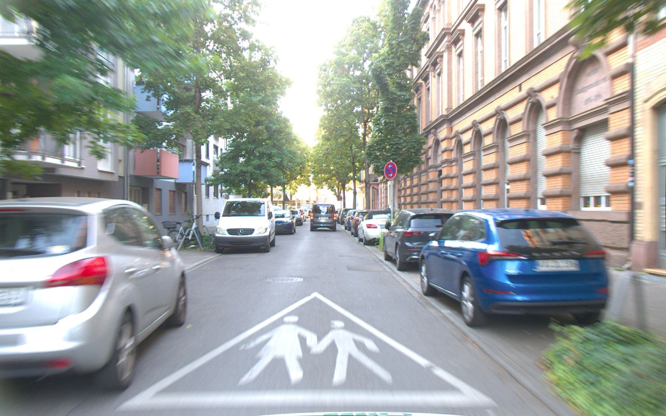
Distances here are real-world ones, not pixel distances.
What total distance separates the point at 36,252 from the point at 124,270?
823 mm

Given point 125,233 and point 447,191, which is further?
point 447,191

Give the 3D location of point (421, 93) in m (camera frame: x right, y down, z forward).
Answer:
(5.56, -7.04, 37.29)

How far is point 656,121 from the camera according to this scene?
11386mm

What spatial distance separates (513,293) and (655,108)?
7.13 metres

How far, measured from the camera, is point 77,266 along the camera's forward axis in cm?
434

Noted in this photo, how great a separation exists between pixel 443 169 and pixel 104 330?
26236mm

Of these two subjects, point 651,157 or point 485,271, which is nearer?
point 485,271

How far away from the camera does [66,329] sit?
4208 mm

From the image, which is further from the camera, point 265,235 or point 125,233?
point 265,235

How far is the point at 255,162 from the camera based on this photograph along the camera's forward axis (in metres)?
33.3

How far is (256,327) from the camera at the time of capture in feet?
23.3

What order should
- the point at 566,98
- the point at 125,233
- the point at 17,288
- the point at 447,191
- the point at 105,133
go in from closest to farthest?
1. the point at 17,288
2. the point at 125,233
3. the point at 105,133
4. the point at 566,98
5. the point at 447,191

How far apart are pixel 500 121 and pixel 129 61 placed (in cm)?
1658

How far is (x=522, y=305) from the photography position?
6.58 m

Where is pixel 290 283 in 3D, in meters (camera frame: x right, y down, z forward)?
(-0.94, 1.48, 11.04)

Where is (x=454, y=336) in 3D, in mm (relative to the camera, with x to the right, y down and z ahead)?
(1384, 1498, 6687)

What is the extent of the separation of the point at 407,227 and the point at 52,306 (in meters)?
10.0

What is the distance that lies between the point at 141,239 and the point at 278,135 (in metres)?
29.4

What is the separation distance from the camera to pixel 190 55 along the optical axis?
675 cm

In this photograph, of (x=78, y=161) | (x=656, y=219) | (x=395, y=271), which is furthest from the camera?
(x=78, y=161)

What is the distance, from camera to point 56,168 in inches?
638

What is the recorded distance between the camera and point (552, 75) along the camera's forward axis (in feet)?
53.0
